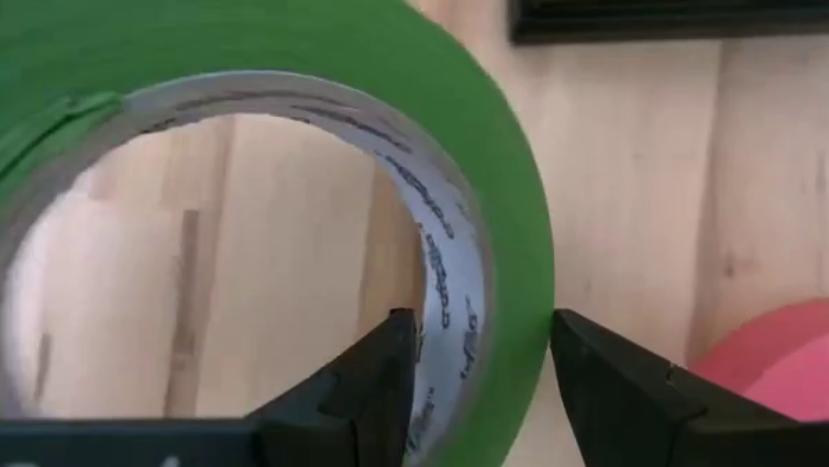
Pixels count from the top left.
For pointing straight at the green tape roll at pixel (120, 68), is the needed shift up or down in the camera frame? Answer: Up
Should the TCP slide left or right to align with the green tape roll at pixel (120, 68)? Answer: Left
